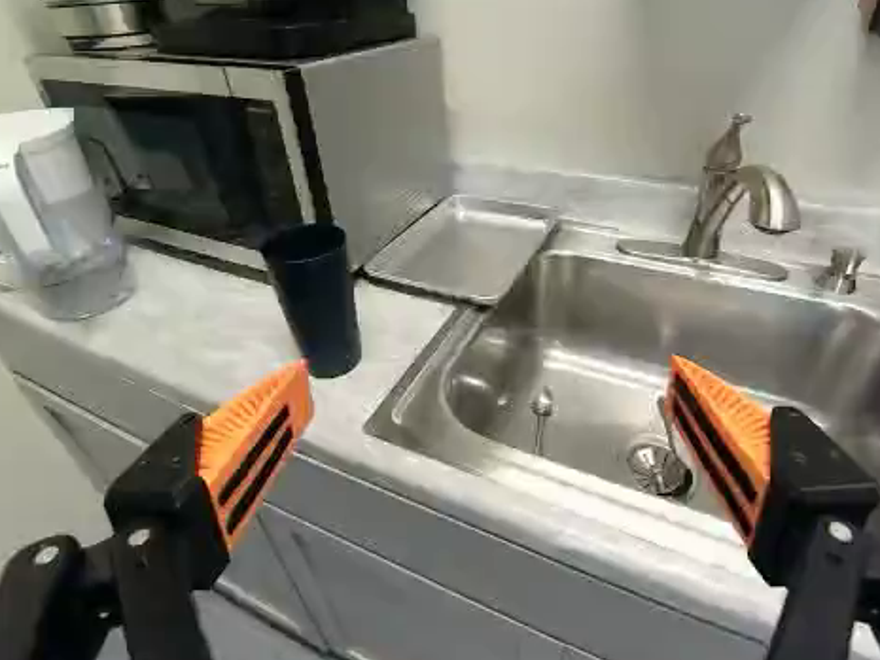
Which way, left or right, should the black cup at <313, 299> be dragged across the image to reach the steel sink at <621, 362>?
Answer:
right
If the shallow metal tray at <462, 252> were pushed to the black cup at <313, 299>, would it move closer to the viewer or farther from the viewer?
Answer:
closer
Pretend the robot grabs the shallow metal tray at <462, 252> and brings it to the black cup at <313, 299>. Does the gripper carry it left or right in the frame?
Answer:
left
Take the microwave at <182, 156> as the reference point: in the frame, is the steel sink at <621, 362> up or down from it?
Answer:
down
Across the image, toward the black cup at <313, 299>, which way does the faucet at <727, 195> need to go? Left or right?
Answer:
left
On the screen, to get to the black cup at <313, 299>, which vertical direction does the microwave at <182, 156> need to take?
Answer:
down
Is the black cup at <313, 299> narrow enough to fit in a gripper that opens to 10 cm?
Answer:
yes
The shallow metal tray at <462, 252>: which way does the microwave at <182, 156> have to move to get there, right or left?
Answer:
right
